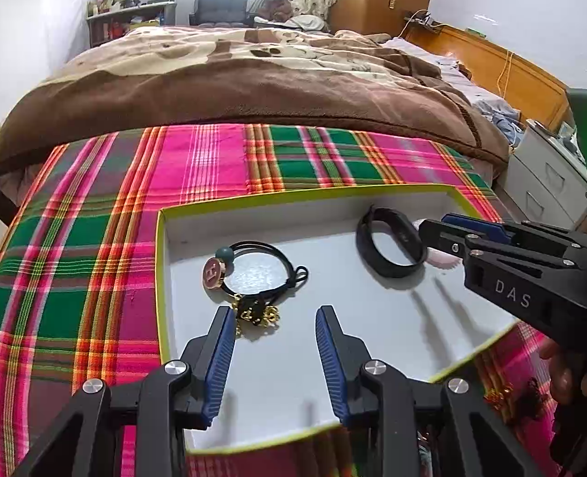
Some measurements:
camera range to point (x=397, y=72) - 106.7 centimetres
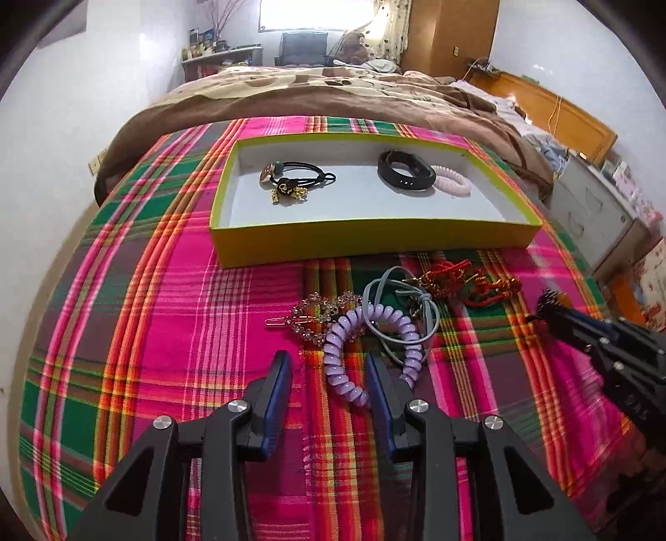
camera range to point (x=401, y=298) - 15.3 centimetres
